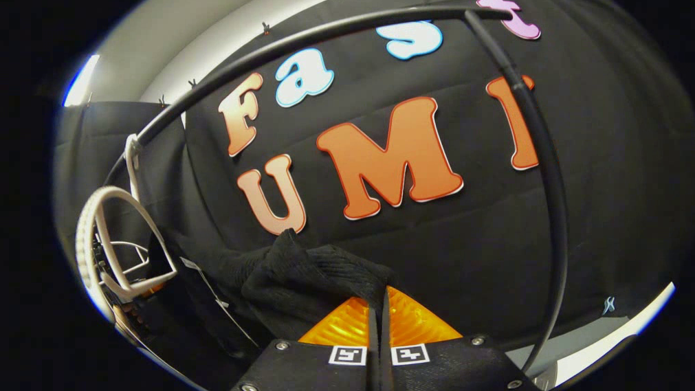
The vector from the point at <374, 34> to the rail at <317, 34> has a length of 65.9 cm.
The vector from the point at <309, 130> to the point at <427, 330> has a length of 74.4 cm.
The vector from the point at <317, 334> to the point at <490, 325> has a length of 100.8 cm.
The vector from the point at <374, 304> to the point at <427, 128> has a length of 59.6 cm.
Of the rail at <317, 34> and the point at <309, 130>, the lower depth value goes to the rail at <317, 34>.
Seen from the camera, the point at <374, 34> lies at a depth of 57.7 cm.
